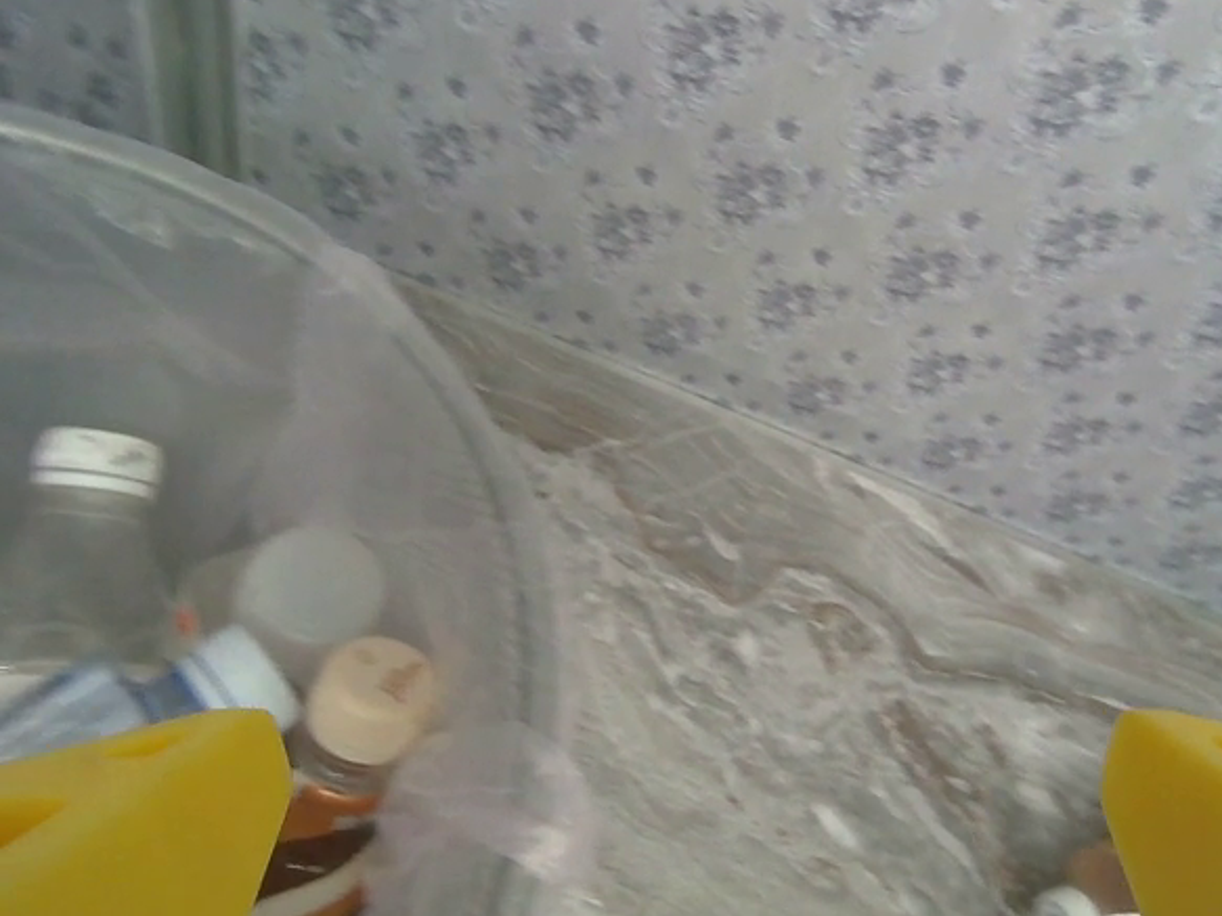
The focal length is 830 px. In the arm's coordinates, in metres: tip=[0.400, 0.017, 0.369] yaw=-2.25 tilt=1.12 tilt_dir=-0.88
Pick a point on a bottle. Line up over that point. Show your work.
Bottle: at (80, 581)
Where the gripper would land: (544, 860)
Error right in the picture ≈ -0.123 m
Error up in the picture ≈ 0.084 m
Picture right, in the arm's axes = (cos(yaw), sin(yaw)) = (cos(-2.25), sin(-2.25)) = (-0.628, -0.778)
Picture up, in the arm's axes = (-sin(yaw), cos(yaw)) = (0.778, -0.628)
Move = error right × picture right + error up × picture up = -0.123 × (-0.628, -0.778) + 0.084 × (0.778, -0.628) = (0.143, 0.043) m
Goal = tip + move = (0.400, 0.017) + (0.143, 0.043) = (0.543, 0.060) m
Distance to move = √(0.143² + 0.043²) = 0.149 m
Already lined up (within 0.02 m)? 0.149 ≥ 0.02, so no
